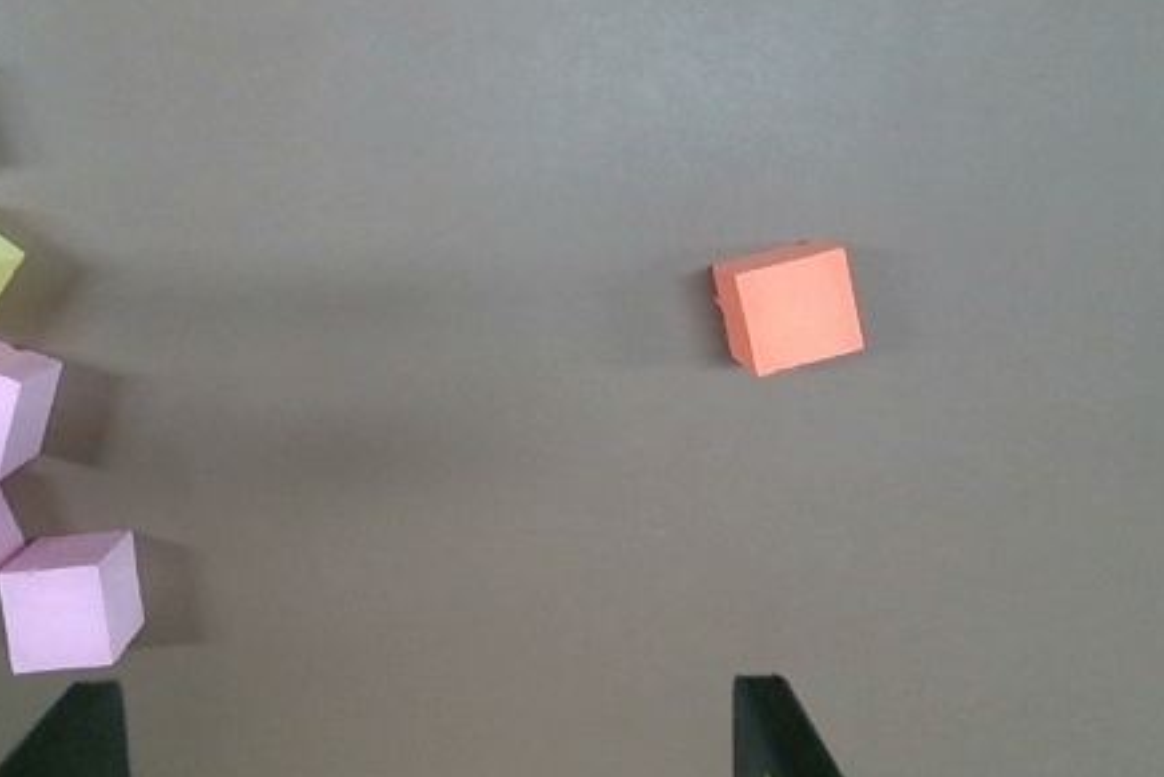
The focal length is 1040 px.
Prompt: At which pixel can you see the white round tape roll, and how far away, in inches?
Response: No white round tape roll in this image

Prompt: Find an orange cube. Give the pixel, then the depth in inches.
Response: <791, 313>, 22.0 in

